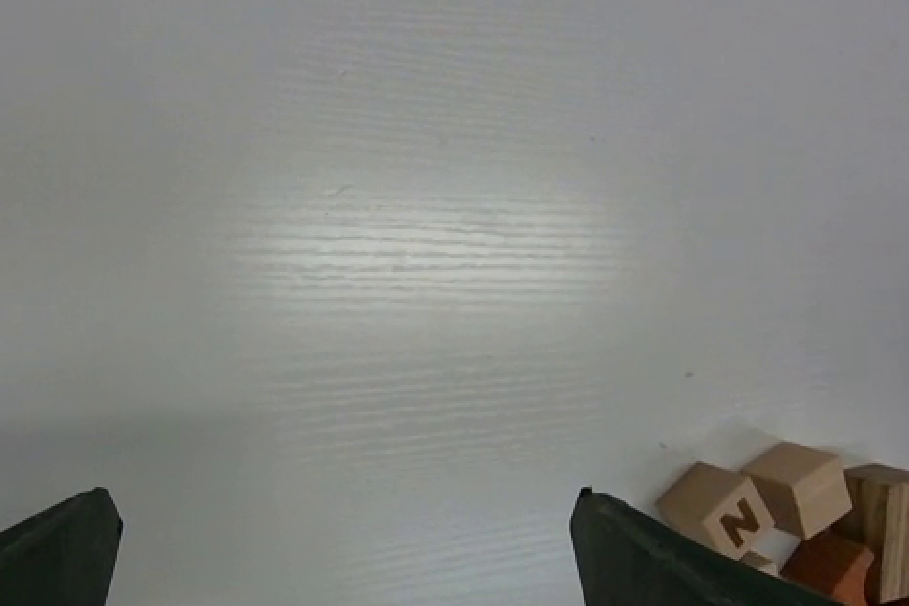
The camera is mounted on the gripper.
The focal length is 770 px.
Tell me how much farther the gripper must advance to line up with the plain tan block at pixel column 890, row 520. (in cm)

10.7 centimeters

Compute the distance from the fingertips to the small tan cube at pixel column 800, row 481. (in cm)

26.6 centimeters

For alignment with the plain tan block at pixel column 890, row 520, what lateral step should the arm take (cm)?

24.9 centimeters to the right

